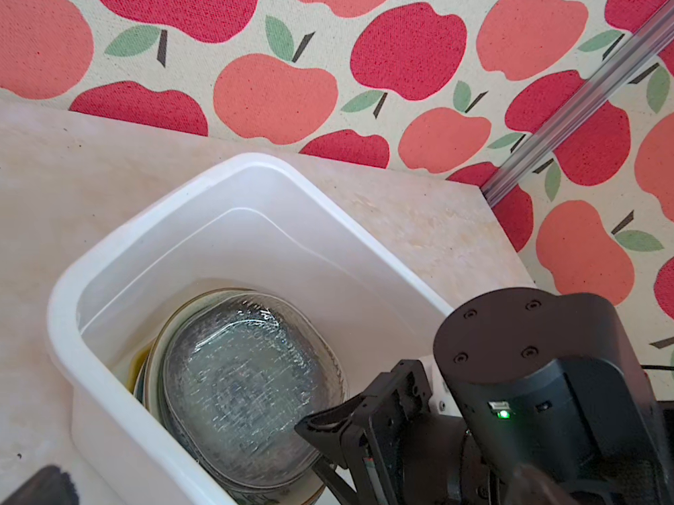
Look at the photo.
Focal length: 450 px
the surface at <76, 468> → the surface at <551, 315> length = 0.35 metres
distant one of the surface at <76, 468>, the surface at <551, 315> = the surface at <76, 468>
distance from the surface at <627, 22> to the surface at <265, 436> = 0.79 metres
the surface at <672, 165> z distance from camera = 0.74 metres
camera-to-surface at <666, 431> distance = 0.22 metres
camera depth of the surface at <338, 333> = 0.43 metres
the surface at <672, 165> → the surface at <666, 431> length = 0.67 metres
